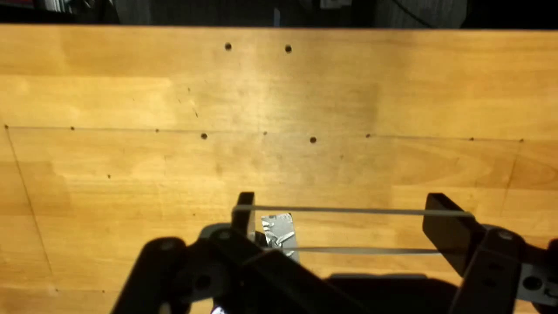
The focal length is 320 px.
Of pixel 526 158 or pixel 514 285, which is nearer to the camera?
pixel 514 285

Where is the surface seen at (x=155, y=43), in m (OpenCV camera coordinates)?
(-0.162, -0.150, 0.416)

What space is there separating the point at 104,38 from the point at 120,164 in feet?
0.597

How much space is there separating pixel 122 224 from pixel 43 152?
16.1cm

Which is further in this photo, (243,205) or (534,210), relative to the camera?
(534,210)

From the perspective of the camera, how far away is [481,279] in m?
0.086

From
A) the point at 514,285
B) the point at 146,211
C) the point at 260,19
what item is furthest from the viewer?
the point at 260,19

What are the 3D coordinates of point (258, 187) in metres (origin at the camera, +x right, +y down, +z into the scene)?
(-0.034, 0.044, 0.492)

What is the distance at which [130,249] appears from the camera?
0.552 meters

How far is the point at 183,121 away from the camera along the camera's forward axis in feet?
1.497

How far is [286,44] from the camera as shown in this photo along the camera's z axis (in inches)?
16.05

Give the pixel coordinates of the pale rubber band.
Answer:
(340, 210)

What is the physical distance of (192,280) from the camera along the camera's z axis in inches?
4.36

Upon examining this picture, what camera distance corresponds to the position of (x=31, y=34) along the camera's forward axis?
1.375ft

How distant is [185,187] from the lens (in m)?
0.502

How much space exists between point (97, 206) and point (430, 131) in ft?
1.720

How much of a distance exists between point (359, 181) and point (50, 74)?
18.12 inches

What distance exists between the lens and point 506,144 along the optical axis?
1.455ft
